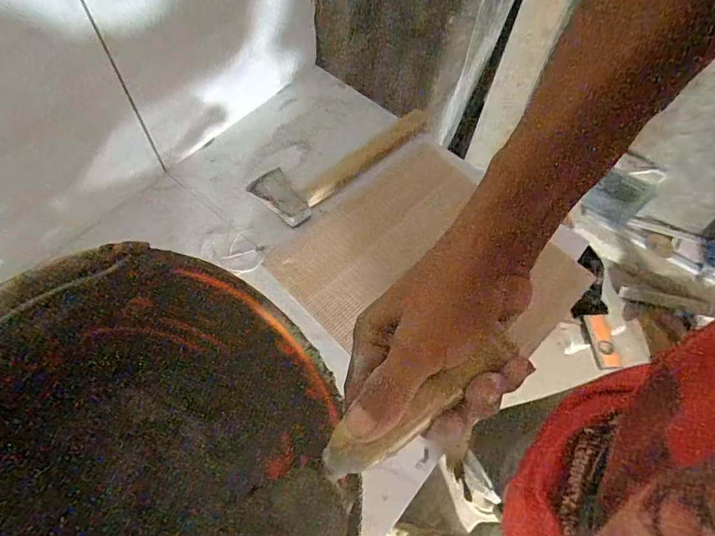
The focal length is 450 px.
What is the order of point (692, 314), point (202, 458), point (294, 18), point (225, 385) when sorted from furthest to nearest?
point (692, 314) > point (294, 18) > point (225, 385) > point (202, 458)

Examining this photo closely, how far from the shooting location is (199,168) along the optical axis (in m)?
0.625

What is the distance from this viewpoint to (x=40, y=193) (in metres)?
0.497

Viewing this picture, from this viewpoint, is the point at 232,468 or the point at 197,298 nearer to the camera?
the point at 232,468

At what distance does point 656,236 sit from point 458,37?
98.5 centimetres

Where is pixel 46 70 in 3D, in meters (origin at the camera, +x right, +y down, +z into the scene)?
(-0.298, -0.189, 0.435)

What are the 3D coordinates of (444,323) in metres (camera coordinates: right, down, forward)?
(0.046, 0.029, 0.239)

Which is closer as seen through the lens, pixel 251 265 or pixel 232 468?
pixel 232 468

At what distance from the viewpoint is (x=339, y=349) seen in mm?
511

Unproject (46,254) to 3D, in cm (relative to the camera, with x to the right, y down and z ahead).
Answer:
(-35.8, -1.6, 52.4)

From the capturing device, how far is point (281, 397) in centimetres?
38.0

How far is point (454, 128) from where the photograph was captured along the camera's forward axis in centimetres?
161.0

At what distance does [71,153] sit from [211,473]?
15.43 inches

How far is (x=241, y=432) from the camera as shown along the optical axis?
0.346 m

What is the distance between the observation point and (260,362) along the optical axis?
38.5cm

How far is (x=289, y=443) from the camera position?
359mm

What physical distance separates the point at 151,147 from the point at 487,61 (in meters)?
1.150

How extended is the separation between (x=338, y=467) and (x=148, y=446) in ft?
0.430

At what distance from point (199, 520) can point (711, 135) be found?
1.572 meters

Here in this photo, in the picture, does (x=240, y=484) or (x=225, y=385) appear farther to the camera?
(x=225, y=385)

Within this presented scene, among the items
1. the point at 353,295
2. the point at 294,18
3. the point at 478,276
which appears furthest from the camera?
the point at 294,18

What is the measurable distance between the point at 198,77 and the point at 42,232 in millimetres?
262

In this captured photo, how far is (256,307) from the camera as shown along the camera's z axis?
0.400 meters
